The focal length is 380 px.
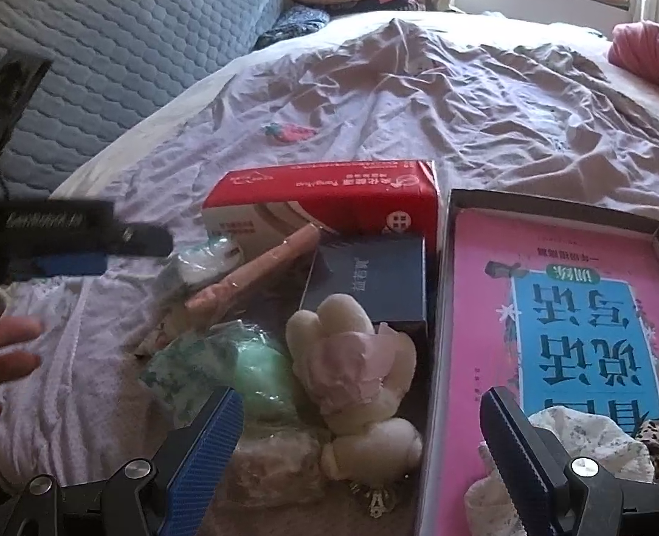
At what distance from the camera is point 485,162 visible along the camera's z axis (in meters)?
0.412

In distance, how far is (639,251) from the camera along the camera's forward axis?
0.876ft

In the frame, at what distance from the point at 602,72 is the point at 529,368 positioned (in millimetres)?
917

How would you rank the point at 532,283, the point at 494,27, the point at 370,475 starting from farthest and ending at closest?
the point at 494,27 > the point at 532,283 > the point at 370,475

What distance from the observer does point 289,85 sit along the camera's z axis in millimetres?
654

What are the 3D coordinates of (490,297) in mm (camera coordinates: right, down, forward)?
(121, 21, 263)

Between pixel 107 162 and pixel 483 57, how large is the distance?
813 mm

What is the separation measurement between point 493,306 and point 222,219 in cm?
21.2

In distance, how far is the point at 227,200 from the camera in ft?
0.905

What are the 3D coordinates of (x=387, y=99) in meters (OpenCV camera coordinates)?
(0.087, -0.270, 0.552)

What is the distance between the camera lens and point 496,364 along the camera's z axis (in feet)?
0.733

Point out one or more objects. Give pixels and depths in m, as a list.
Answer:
- plush toy (357, 368): 0.181 m
- lilac bedsheet (433, 76): 0.580 m

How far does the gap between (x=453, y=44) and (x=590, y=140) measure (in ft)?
1.610

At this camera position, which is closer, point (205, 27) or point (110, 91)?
point (110, 91)

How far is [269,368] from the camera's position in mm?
193

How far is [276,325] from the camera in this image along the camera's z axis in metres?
0.233

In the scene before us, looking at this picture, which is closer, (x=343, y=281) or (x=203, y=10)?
(x=343, y=281)

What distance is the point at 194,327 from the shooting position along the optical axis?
23.6 centimetres
